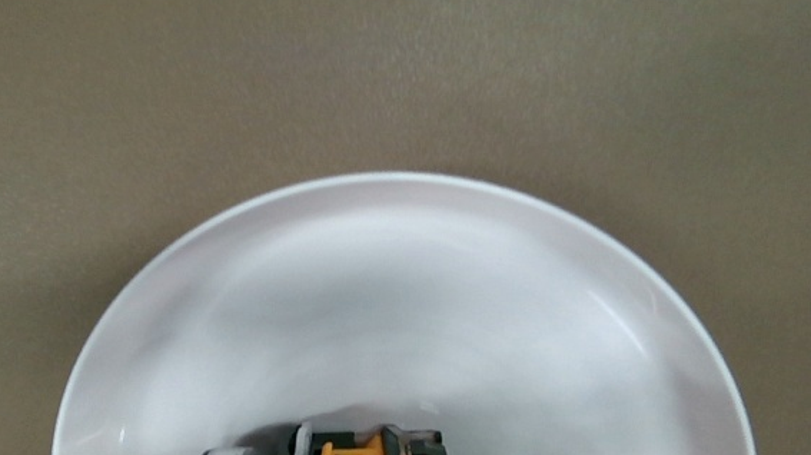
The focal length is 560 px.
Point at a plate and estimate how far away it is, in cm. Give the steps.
Pixel: (461, 308)
Opposite edges: (80, 356), (746, 420)
Size in pixels = √((746 - 80)² + (420 - 356)²) = 669 px
Actual size ≈ 16.3 cm
Depth = focal length · actual size / size in pixels = 560 · 16.3 / 669 = 13.6 cm
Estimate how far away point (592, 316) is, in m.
0.142
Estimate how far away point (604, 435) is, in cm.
15.2
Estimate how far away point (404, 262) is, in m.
0.142
